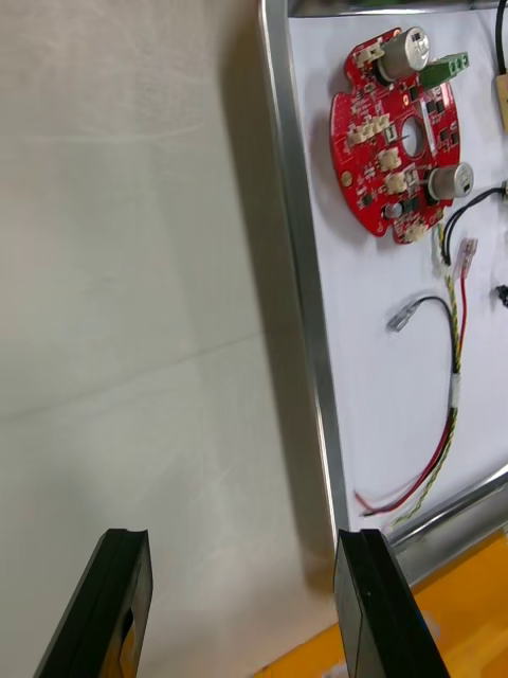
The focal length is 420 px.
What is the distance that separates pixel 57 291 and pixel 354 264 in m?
0.141

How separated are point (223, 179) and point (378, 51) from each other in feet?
0.295

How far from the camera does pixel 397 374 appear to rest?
24.8 cm

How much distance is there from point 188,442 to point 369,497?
0.137 meters

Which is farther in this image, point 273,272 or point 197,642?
point 197,642

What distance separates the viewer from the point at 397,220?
0.664ft

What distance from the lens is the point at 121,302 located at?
0.558 feet

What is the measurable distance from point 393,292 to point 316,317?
0.054m

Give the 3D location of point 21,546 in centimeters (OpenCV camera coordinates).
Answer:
(-9.7, 9.0, 17.9)

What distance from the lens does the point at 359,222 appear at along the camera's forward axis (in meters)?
0.209

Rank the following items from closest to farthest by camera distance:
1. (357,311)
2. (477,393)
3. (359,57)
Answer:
(359,57)
(357,311)
(477,393)

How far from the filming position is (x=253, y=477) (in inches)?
8.80

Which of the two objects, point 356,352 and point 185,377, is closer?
point 185,377

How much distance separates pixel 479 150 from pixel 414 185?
6.1 centimetres

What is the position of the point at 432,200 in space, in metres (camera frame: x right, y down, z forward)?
(0.095, -0.070, 0.210)

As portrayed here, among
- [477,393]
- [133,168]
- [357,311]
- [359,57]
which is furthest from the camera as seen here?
[477,393]

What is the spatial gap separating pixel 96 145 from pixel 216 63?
2.30 inches

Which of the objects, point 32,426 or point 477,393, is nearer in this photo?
point 32,426

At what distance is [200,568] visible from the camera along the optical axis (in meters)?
0.224

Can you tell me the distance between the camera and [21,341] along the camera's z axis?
15.8 cm

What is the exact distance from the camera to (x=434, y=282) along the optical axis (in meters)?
0.240

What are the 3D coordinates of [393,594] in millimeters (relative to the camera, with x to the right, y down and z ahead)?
(29, 50, 81)

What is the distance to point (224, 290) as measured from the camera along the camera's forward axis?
7.44 inches
